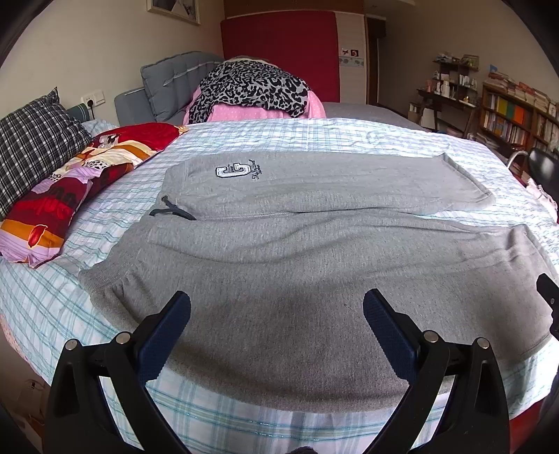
- Quick one: depth of the surface at 111,210? Tell me briefly.
- 13.0 in.
- Please determine how far apart the surface at 202,294 and the surface at 196,59 are. Tell me briefly.
- Somewhere around 81.1 in.
- How far into the scene is the surface at 120,309, counting from the camera? Answer in a sentence.
- The depth is 5.9 in.
- How much farther than the surface at 364,398 is the surface at 196,59 from the camera? Tell me briefly.
- 49.1 in more distance.
